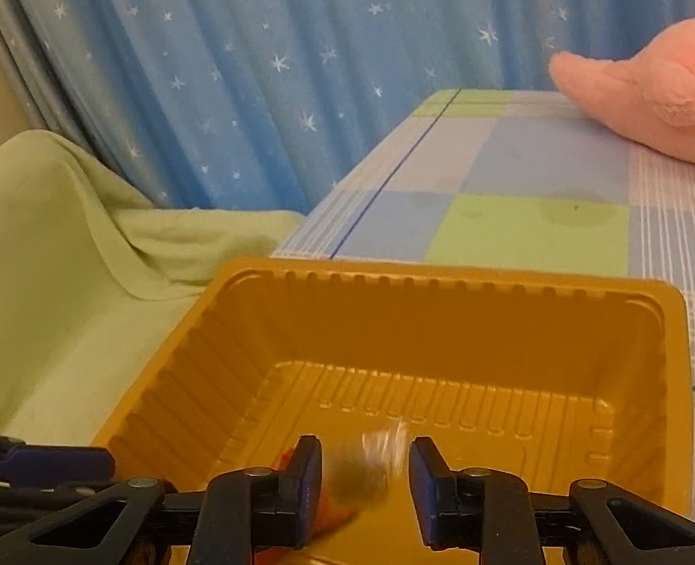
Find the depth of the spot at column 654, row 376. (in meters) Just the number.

0.200

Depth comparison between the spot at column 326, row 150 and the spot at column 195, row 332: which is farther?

spot at column 326, row 150

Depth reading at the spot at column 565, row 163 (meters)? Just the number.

0.449

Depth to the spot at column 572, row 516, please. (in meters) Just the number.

0.079

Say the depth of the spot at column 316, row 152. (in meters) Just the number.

0.906

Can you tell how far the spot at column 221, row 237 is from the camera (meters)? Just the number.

0.938

